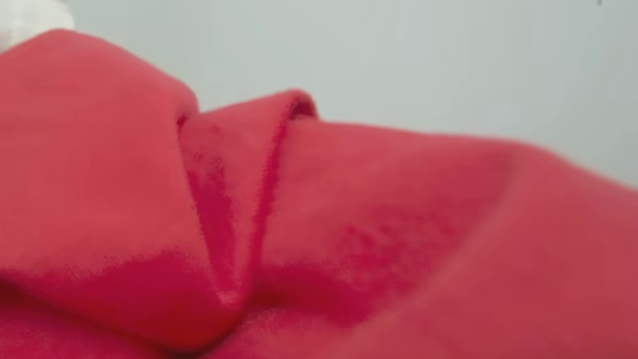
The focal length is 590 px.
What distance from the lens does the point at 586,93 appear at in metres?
0.57

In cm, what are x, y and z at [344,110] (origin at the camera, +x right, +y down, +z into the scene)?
(2.4, -7.2, 61.9)

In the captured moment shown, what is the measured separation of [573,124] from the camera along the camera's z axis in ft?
1.92

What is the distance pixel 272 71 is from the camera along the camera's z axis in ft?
2.04

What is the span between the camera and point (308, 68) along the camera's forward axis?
612mm

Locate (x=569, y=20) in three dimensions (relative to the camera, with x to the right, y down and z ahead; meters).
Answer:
(0.218, -0.142, 0.558)

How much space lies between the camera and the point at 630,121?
1.891 ft

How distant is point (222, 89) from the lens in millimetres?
638

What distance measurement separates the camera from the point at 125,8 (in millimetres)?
628

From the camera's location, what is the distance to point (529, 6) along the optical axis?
1.835ft

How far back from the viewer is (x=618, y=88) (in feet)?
1.87
